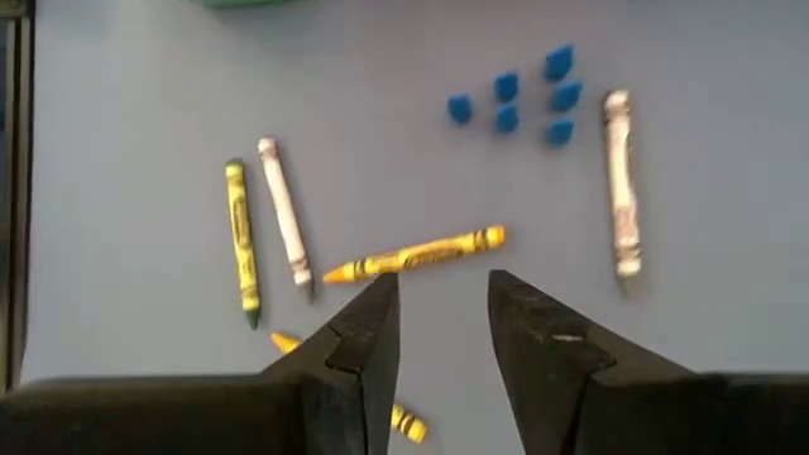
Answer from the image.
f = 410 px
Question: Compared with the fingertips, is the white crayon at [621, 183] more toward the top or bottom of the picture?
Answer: top

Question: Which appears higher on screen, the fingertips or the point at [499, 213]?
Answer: the point at [499, 213]

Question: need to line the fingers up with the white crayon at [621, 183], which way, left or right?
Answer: right

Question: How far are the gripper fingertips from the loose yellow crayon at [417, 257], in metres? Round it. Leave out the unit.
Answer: 0.09

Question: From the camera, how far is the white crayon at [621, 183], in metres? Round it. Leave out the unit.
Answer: 0.17

